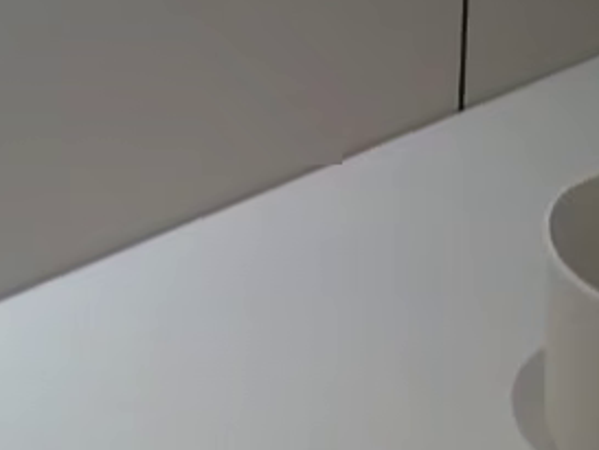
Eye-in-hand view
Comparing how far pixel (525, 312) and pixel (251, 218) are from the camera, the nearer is pixel (525, 312).
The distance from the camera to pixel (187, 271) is 0.47 metres.
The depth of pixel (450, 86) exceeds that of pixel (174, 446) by 0.19 metres.
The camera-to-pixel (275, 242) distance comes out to 0.49 metres.
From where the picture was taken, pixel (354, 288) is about 0.46 metres away.
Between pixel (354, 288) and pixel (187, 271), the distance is 0.09 metres.
